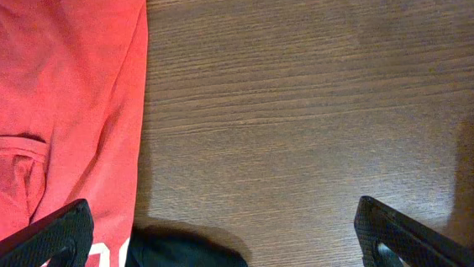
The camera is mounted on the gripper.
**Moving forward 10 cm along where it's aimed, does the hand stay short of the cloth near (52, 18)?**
yes

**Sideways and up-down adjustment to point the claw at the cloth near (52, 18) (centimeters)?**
Shift 13.0 cm to the left and 4.9 cm up.

